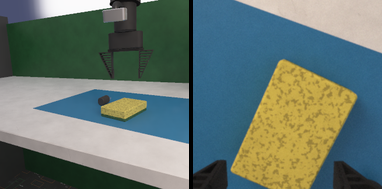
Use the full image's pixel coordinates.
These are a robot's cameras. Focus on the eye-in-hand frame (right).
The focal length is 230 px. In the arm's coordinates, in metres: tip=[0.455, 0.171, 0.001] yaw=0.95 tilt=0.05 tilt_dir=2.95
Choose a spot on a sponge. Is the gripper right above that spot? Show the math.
Sponge: at (292, 130)
Going straight down, the gripper lands at: (287, 133)
Offset right in the image ≈ 0.005 m
Offset up in the image ≈ 0.003 m
Image right, in the arm's axes = (cos(yaw), sin(yaw)) = (cos(0.95), sin(0.95)) = (0.582, 0.813)
Image up, in the arm's axes = (-sin(yaw), cos(yaw)) = (-0.813, 0.582)
Move = offset right × image right + offset up × image up = 0.005 × (0.582, 0.813) + 0.003 × (-0.813, 0.582) = (0.000, 0.006) m
New position = tip + move = (0.455, 0.171) + (0.000, 0.006) = (0.455, 0.177) m
Length of the move = √(0.000² + 0.006²) = 0.006 m
Lined up (within 0.02 m)? 0.006 < 0.02, so yes
